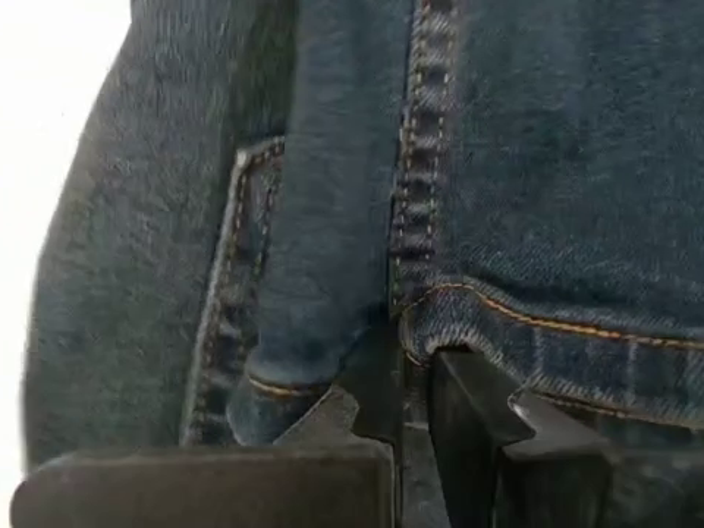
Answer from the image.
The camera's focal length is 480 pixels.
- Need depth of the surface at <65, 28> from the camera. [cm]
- 14.6 cm
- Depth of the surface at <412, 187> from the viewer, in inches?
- 4.4 in
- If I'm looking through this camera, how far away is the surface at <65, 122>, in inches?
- 5.8 in
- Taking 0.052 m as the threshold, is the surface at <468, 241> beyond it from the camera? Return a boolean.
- true
